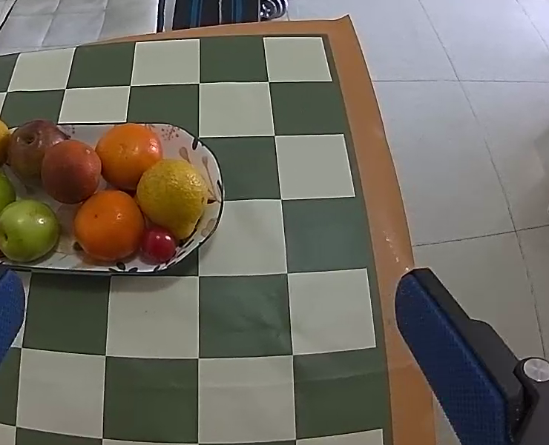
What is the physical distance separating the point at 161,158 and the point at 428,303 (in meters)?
0.343

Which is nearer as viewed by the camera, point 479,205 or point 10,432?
point 10,432

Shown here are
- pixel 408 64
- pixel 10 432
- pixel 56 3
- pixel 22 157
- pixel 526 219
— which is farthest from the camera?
pixel 408 64

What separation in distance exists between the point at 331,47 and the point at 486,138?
110.3 cm

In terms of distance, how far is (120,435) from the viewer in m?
0.338

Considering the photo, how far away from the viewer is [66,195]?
1.169 feet

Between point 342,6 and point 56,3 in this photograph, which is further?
point 342,6

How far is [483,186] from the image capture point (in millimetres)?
1338

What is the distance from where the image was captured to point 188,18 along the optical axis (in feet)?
4.476

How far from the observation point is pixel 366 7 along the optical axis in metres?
1.645

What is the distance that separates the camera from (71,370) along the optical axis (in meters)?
0.355

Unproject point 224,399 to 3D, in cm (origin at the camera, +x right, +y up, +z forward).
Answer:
(-3.7, -15.0, 36.2)

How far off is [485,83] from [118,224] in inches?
62.17

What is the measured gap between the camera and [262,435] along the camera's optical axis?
35.3 cm

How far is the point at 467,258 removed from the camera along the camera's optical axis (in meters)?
1.232

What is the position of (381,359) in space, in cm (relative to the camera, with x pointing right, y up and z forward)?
(9.7, -12.3, 38.7)

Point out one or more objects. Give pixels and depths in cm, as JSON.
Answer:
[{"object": "plate", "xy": [212, 183], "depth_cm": 41.6}]

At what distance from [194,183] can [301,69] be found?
227 mm
